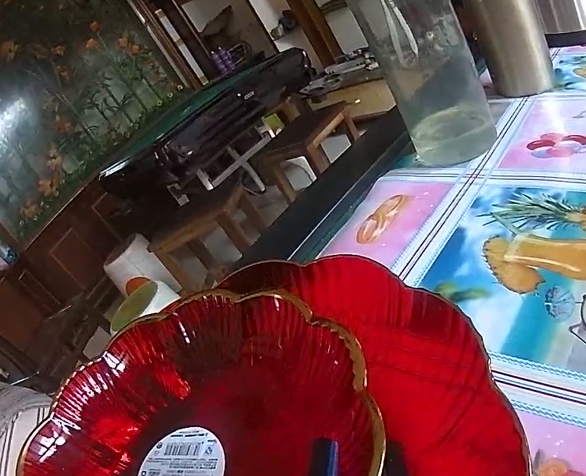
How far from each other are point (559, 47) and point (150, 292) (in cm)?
134.4

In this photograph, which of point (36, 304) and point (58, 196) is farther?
point (58, 196)

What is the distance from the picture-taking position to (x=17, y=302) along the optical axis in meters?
2.13

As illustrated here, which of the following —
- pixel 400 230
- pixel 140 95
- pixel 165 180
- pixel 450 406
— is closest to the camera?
pixel 450 406

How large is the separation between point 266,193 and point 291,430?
2.20m

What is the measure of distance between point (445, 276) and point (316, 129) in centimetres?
143.1

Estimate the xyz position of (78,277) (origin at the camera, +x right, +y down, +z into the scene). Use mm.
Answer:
(-1393, 178, 2498)

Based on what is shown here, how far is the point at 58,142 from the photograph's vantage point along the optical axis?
2.55 m

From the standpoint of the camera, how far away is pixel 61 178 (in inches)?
101.43

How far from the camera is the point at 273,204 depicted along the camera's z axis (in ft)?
7.14

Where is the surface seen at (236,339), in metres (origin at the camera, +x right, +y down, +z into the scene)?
(-0.023, 0.040, 0.166)

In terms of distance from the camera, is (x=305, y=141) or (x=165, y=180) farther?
(x=165, y=180)

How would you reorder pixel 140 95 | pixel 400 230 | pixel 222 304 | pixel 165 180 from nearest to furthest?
1. pixel 222 304
2. pixel 400 230
3. pixel 165 180
4. pixel 140 95

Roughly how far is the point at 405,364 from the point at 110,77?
325.1cm

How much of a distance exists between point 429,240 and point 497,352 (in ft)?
0.29

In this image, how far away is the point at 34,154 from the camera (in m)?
2.44

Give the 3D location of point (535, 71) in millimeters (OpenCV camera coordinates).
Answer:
(205, -164, 318)

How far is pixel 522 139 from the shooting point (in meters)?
0.27

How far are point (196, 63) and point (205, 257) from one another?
221.3cm

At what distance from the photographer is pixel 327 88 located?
186.4cm

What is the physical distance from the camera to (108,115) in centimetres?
278.6

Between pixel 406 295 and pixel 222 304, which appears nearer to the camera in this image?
pixel 406 295

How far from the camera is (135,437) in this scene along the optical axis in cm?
16.5
